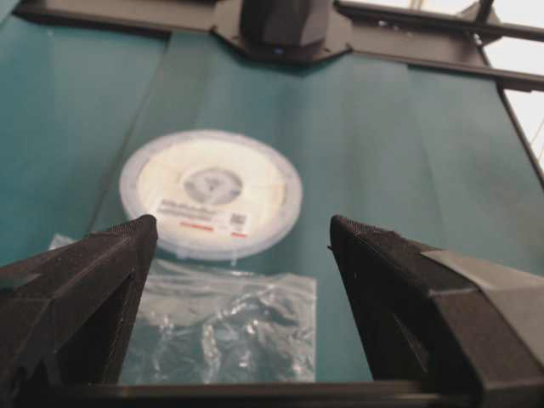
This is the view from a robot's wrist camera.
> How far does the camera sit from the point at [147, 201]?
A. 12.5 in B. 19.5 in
B. 19.5 in
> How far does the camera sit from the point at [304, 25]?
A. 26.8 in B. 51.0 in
A. 26.8 in
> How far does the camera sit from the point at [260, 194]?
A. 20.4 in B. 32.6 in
A. 20.4 in
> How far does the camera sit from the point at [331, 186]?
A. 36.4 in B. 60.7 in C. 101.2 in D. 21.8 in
D. 21.8 in
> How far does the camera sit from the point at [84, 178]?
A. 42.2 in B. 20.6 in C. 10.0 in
B. 20.6 in
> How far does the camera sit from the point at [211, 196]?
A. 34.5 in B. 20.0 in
B. 20.0 in
